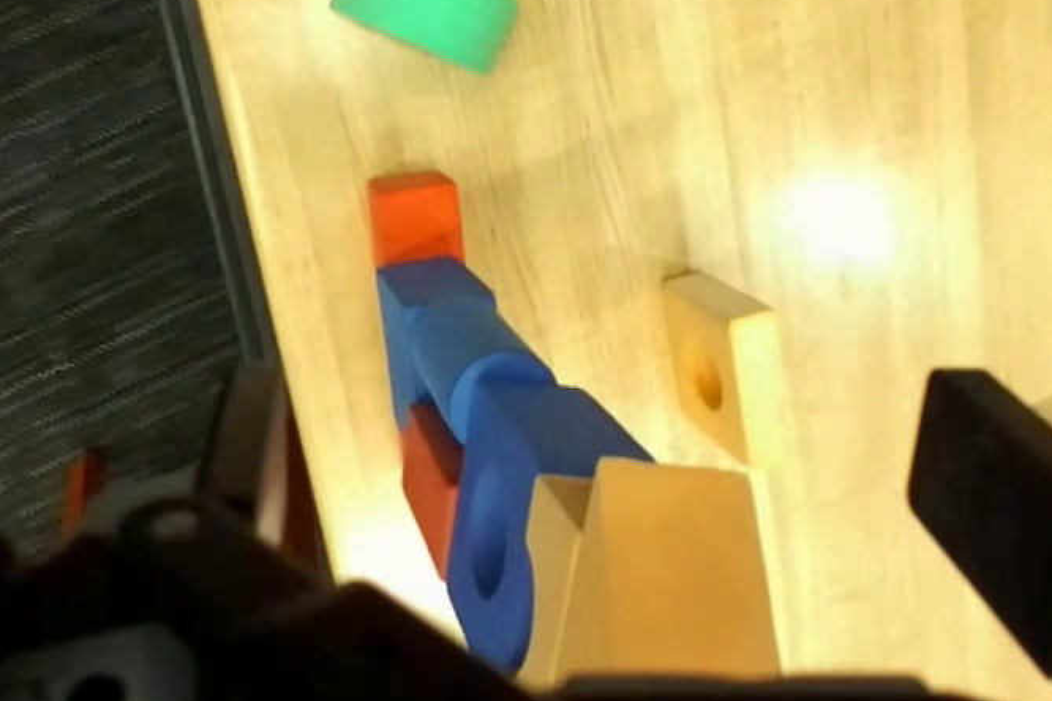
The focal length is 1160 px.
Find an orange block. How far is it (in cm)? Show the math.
Location: (414, 198)
Opposite edges: (372, 222), (460, 215)
Size in the image = sqrt((460 - 372)^2 + (222 - 215)^2) = 88 px
Actual size ≈ 4.0 cm
Distance = focal length * actual size / size in the image = 1160 * 4.0 / 88 = 52.7 cm
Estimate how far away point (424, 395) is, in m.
0.455
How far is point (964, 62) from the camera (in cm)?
59.3
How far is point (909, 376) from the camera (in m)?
0.630
